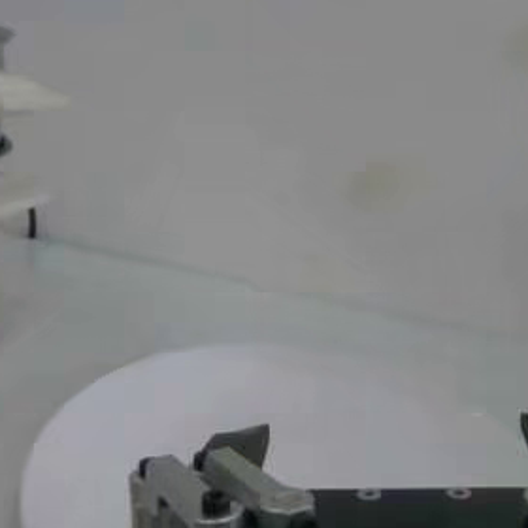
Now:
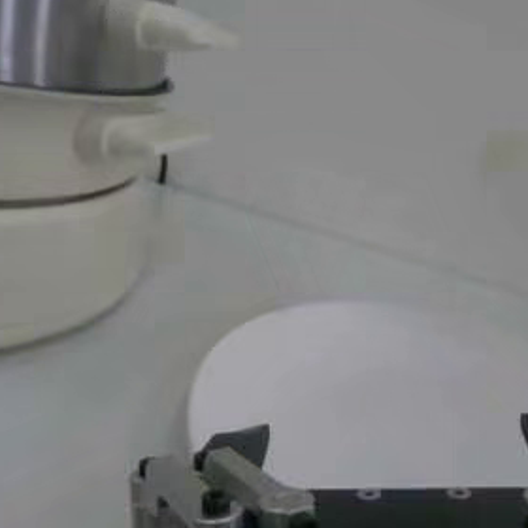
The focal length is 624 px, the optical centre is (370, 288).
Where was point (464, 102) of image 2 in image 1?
[329, 139]
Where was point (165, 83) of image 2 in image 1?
[0, 145]
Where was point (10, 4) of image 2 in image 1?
out of view
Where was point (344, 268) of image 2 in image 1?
[223, 308]
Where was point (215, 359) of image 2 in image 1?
[66, 417]
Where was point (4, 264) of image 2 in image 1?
out of view
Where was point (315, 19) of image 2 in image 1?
[177, 67]
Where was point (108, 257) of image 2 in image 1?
out of view
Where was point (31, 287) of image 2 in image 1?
out of view
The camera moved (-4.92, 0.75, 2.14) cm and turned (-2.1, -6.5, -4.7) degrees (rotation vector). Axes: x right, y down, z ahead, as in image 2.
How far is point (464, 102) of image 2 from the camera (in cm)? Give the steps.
Same point in image 1: (329, 139)
Lens distortion: small
Without the rotation = (329, 139) rotated by (2.1, 6.5, 4.7) degrees = (413, 115)
Shift in x = 413 - 464 = -51 px
Pixels from centre = 413 - 370 = 43 px
Depth = (focal length * move right - pixels from centre * move ahead) / shift = (624 * (-4.92) - 43 * 2.14) / (-51) = (-3070.08 - 92.02) / (-51) = -3162.1 / (-51) = 62.0 cm
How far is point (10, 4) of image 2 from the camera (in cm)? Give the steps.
Same point in image 1: out of view, so can't triangulate
Estimated depth: about 26.9 cm
